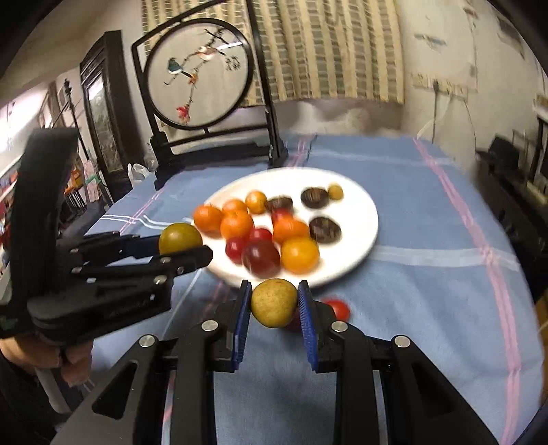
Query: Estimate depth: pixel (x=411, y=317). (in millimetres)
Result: 165
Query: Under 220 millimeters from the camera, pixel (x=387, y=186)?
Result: No
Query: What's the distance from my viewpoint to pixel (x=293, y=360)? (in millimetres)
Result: 162
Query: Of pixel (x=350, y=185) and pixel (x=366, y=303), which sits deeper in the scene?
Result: pixel (x=350, y=185)
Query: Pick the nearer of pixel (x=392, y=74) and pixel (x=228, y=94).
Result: pixel (x=228, y=94)
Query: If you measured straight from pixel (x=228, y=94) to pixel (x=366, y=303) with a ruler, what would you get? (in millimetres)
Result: 477
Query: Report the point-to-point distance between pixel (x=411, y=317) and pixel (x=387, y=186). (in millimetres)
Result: 260
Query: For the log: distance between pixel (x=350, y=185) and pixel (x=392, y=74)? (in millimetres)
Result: 772
